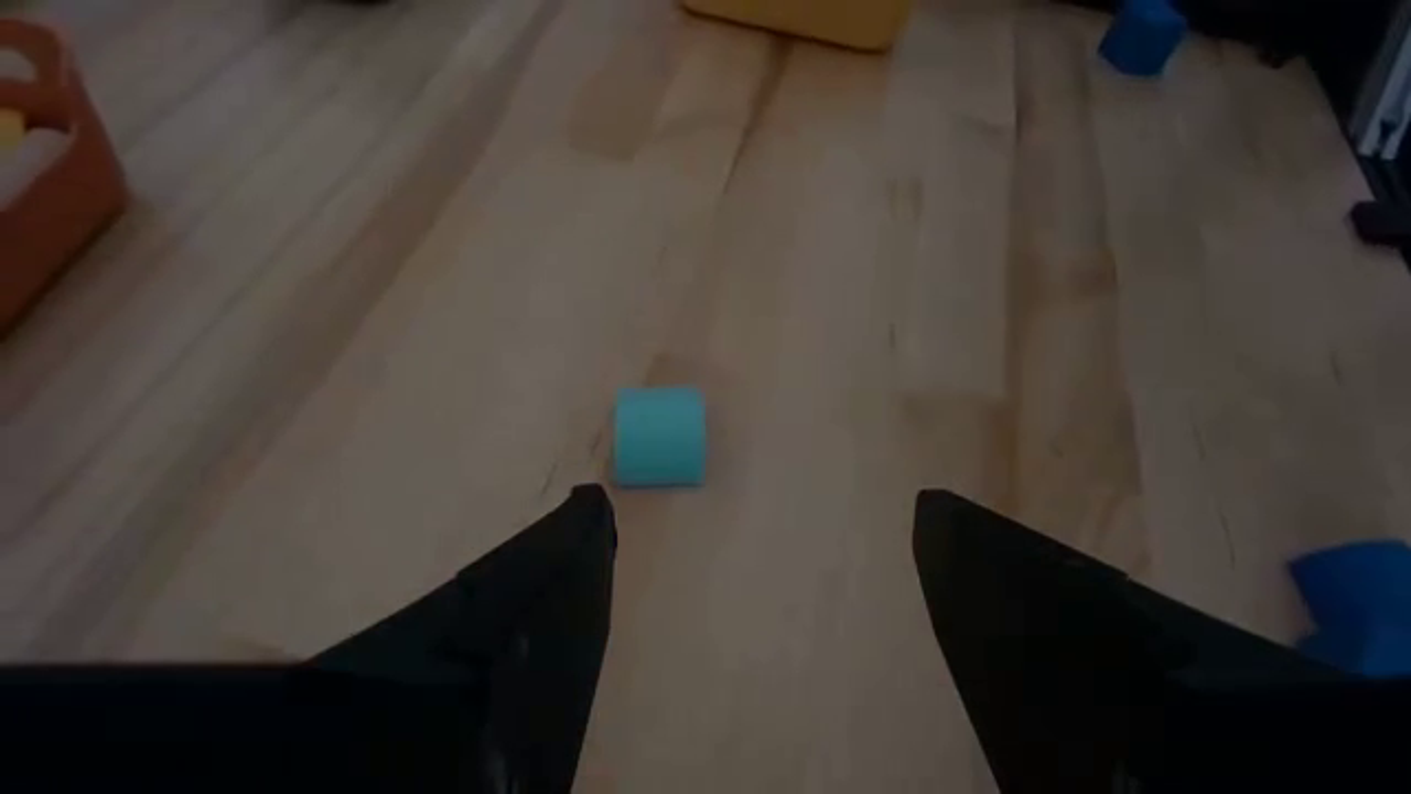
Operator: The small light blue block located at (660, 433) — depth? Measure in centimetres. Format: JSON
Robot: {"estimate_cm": 23.3}
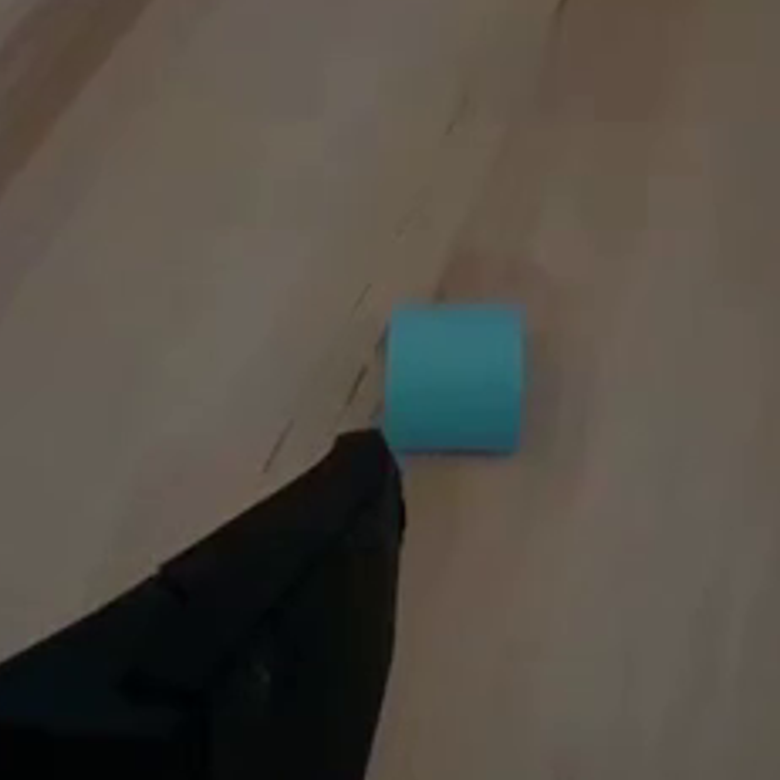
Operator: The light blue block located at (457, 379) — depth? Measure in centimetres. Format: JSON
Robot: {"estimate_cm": 23.4}
